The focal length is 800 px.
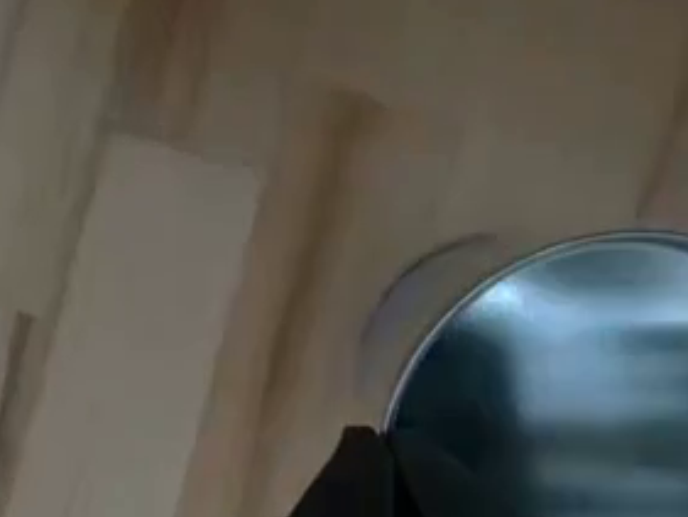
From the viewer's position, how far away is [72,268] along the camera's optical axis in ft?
0.675

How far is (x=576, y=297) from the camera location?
0.416 ft

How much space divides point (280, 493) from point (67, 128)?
0.110 m

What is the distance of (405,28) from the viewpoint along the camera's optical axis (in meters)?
0.206

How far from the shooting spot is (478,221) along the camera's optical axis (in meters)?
0.204

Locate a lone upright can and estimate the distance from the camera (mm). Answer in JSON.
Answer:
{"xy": [628, 430], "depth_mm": 127}

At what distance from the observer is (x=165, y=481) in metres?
0.203

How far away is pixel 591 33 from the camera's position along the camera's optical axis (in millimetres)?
205

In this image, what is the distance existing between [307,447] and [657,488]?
0.321 feet

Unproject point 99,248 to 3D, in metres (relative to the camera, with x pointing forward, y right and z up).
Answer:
(0.206, -0.064, 0.002)

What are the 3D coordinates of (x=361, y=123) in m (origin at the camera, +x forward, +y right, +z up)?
(0.205, 0.004, 0.034)

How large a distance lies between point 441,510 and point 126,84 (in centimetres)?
16.1

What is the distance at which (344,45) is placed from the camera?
0.206 meters

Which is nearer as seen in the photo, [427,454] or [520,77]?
[427,454]

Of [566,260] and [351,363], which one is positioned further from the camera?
[351,363]

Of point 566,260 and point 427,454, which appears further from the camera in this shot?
point 566,260

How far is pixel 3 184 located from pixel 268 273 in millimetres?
73

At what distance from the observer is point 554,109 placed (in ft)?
0.671
